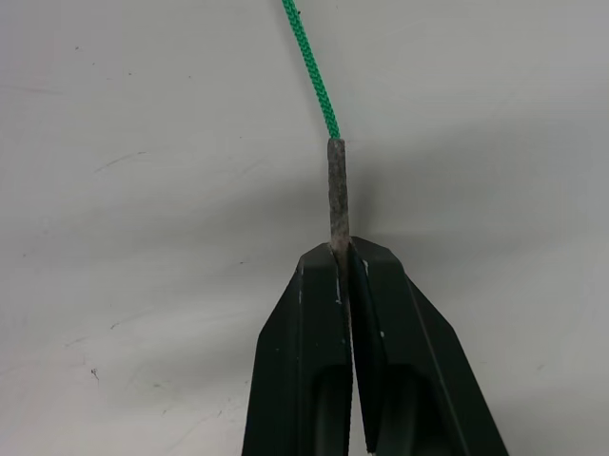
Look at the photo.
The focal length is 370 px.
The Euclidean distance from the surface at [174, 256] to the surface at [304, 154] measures 46 mm.
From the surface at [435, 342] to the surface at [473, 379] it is 8 mm.
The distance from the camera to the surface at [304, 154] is 99 mm.
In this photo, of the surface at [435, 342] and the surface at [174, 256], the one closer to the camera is the surface at [435, 342].
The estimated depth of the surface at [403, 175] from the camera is 98 mm.
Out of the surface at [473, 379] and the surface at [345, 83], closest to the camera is the surface at [473, 379].
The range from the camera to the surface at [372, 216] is 99 mm.
